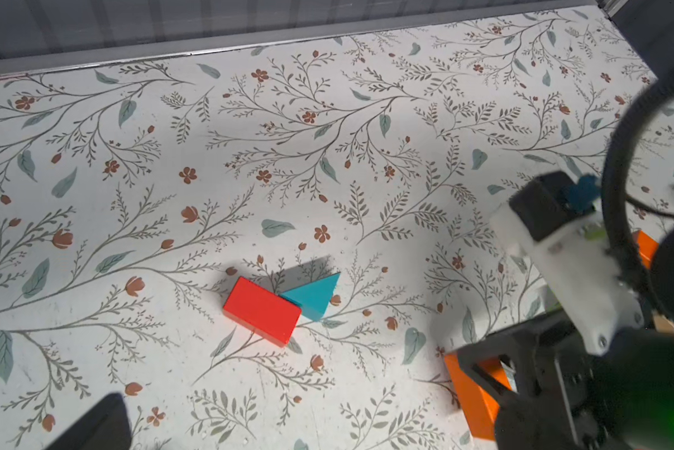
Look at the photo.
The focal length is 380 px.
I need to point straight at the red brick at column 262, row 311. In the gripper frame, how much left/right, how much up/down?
38 mm left, then 123 mm down
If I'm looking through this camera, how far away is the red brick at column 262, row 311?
301 mm
